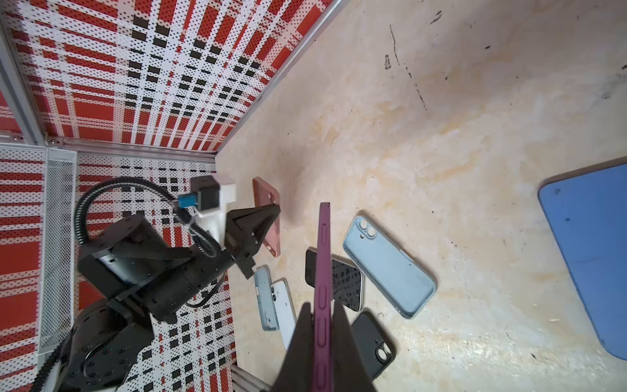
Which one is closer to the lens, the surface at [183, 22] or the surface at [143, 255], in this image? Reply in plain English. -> The surface at [143, 255], by the look of it.
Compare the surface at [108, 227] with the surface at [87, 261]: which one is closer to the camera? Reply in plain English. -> Going with the surface at [87, 261].
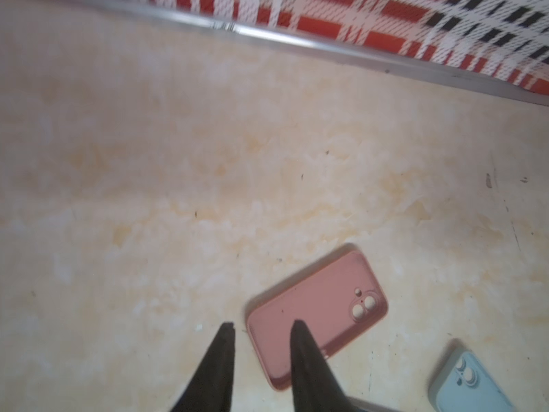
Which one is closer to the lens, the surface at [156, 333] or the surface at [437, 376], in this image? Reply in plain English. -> The surface at [156, 333], by the look of it.
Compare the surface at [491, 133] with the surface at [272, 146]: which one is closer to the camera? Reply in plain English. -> Going with the surface at [272, 146].
